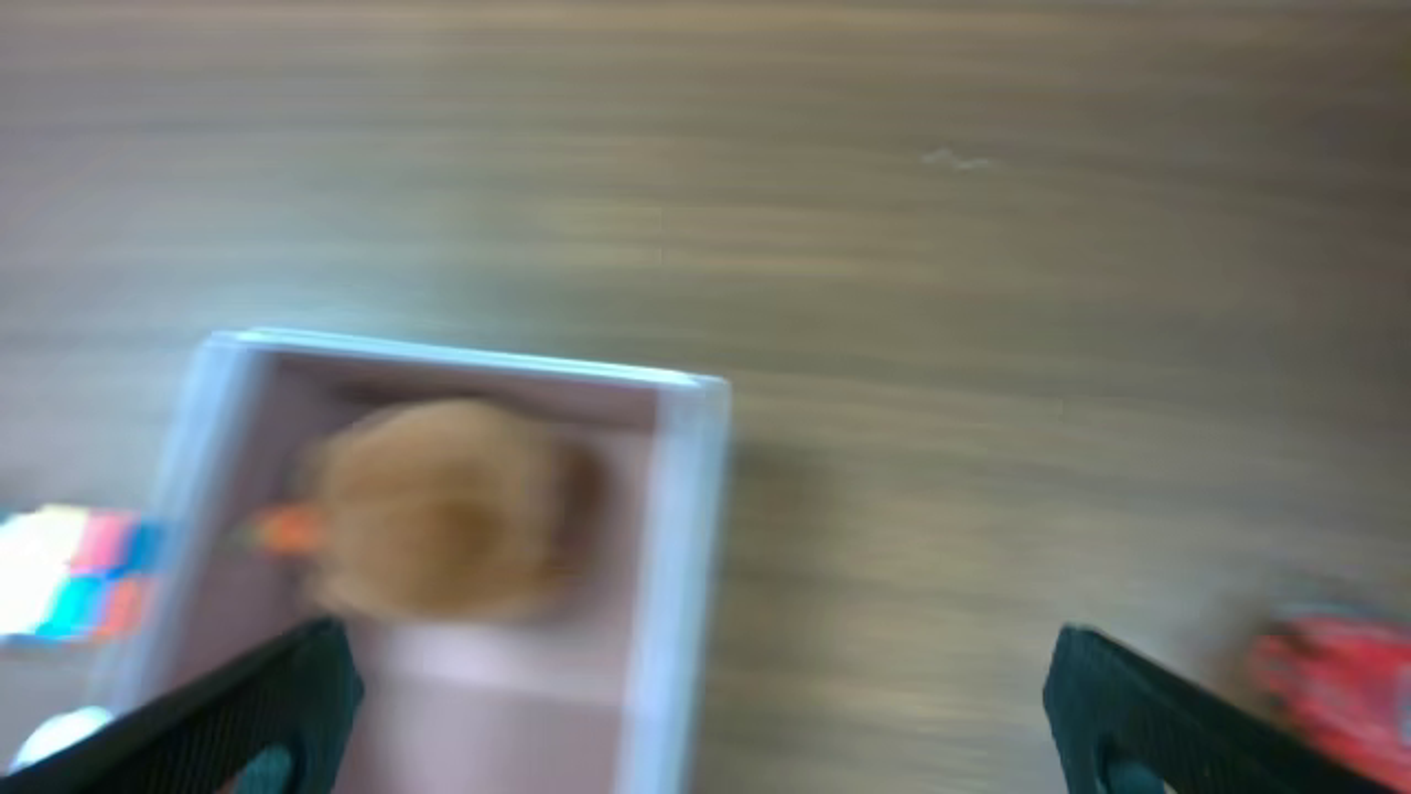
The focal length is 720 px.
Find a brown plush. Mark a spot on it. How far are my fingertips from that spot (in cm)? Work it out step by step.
Where the fingertips would meet: pixel (697, 657), depth ≈ 9.5 cm
Brown plush: pixel (437, 486), depth ≈ 25.8 cm
Forward = object depth − fingertip depth = 25.8 − 9.5 = 16.3 cm
Right of the fingertips ≈ -9.4 cm
Down from the fingertips ≈ -0.2 cm
Total distance = √(forward² + right² + down²) = √(16.3² + (-9.4)² + (-0.2)²) = 18.8 cm
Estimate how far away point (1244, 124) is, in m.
0.37
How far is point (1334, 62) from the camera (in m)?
0.38
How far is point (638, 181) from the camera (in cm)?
39.3
